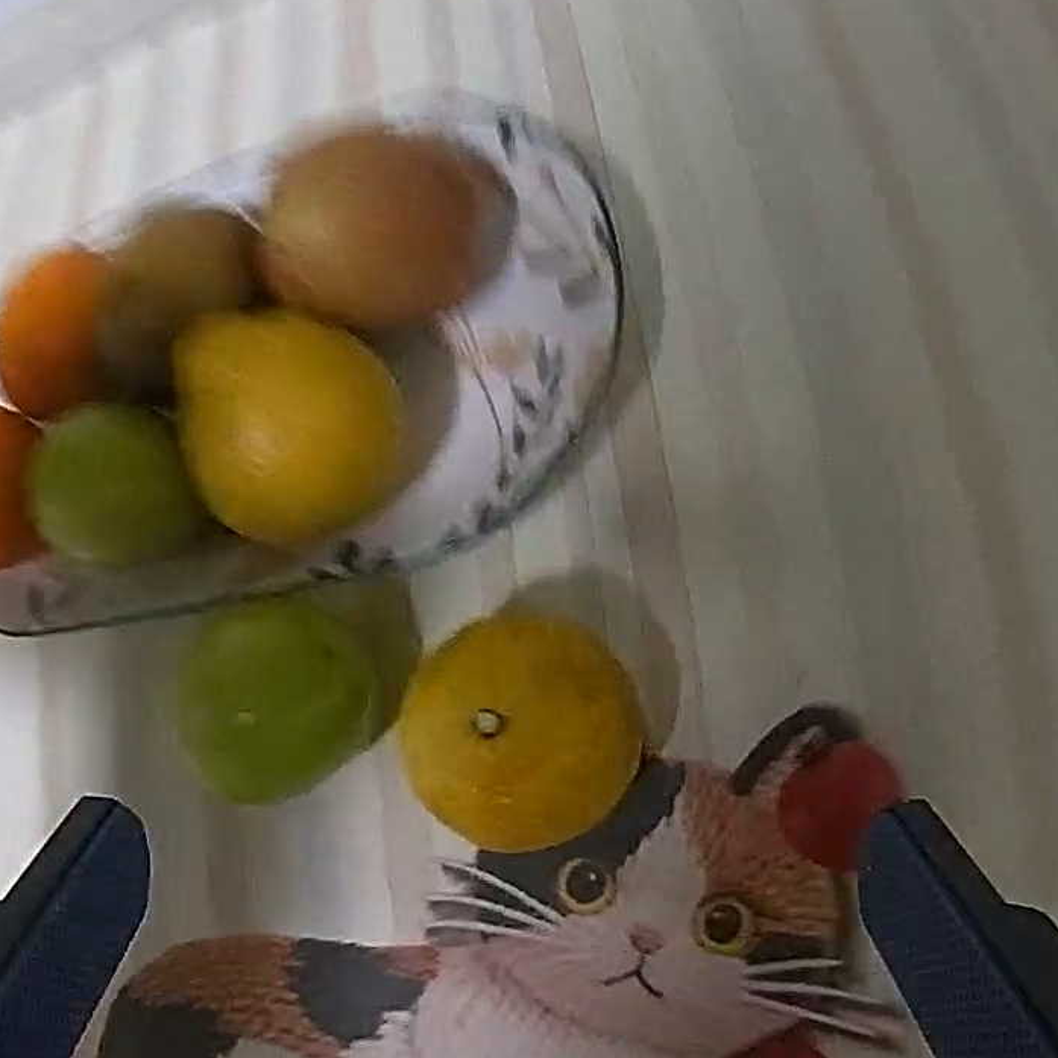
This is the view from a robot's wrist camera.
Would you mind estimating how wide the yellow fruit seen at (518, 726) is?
Around 57 mm, I'd say.
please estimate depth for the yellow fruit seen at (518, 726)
The yellow fruit seen at (518, 726) sits about 203 mm away.
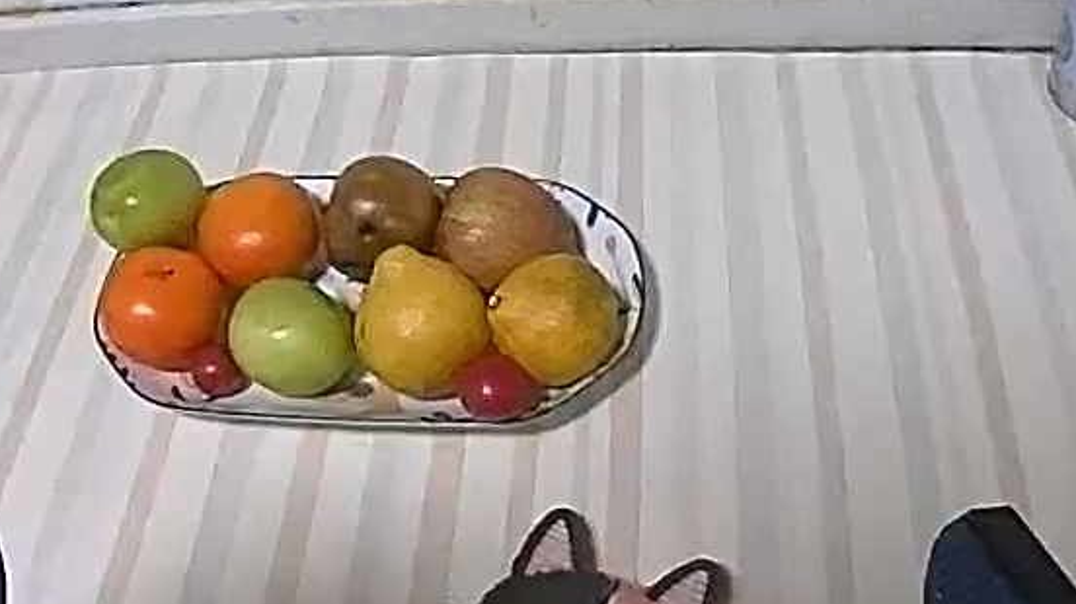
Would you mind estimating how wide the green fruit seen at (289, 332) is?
Around 57 mm, I'd say.
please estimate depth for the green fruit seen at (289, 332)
The green fruit seen at (289, 332) sits about 546 mm away.
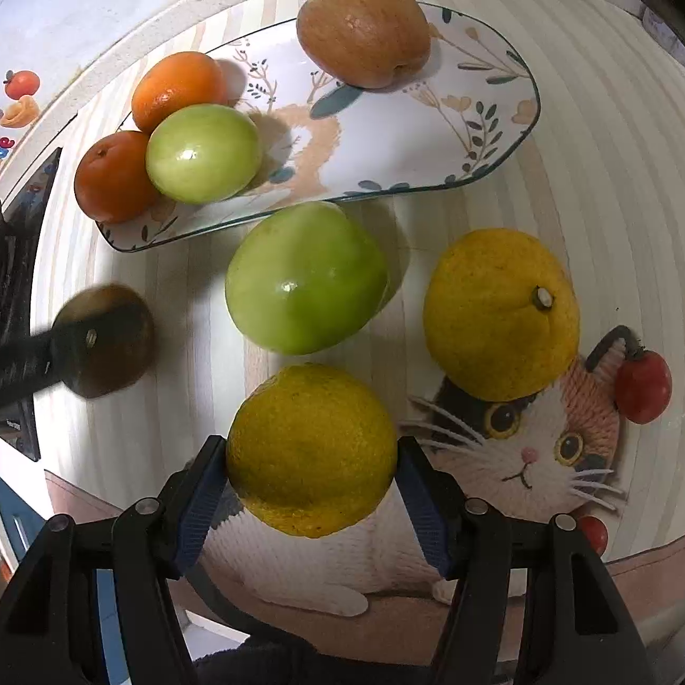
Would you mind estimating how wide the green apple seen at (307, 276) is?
Around 55 mm, I'd say.
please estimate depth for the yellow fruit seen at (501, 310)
The yellow fruit seen at (501, 310) sits about 73 mm away.
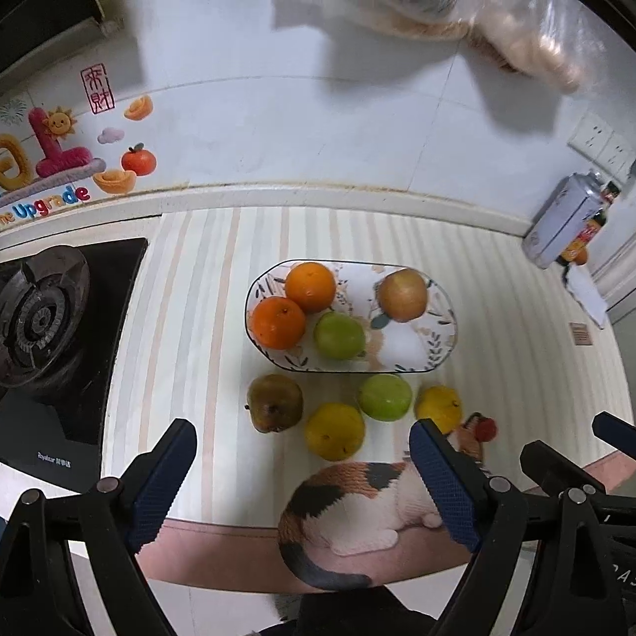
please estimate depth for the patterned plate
The patterned plate sits about 381 mm away.
